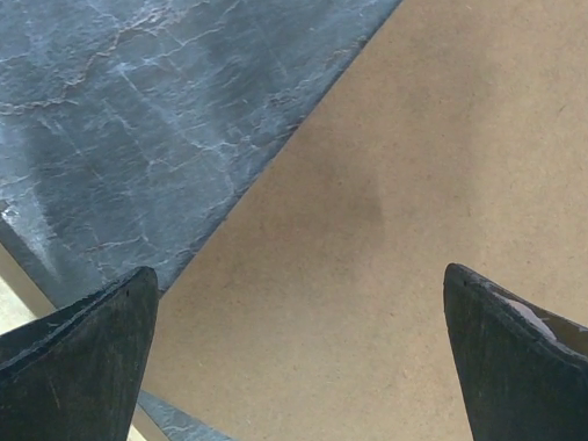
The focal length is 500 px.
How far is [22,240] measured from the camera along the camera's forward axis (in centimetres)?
14.7

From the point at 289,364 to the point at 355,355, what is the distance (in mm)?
25

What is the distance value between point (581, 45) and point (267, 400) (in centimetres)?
17.4

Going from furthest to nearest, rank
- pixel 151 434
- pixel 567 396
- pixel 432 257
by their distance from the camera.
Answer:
1. pixel 432 257
2. pixel 151 434
3. pixel 567 396

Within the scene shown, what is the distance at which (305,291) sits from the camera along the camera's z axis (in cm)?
17.5

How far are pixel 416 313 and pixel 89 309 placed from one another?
0.122 m

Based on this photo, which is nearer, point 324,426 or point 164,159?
point 164,159

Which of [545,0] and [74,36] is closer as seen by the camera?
[74,36]

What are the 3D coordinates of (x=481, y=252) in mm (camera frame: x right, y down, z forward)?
(72, 12, 190)

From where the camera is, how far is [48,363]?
0.087m

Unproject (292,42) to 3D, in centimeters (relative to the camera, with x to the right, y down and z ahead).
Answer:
(0.0, -5.5, 15.5)

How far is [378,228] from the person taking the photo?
0.579 feet

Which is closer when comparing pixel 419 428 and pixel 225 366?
pixel 225 366

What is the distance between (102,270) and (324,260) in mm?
72

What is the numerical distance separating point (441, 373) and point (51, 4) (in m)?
0.183

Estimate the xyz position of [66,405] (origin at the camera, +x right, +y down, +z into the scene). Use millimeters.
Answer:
(-42, 34, 93)

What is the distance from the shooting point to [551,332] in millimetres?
91

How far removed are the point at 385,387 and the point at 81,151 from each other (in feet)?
0.448

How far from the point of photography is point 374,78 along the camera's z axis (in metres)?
0.164

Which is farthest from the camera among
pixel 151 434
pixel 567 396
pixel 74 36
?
pixel 151 434

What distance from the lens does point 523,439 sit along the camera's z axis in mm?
94

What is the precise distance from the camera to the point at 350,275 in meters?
0.178

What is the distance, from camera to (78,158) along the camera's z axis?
0.480ft
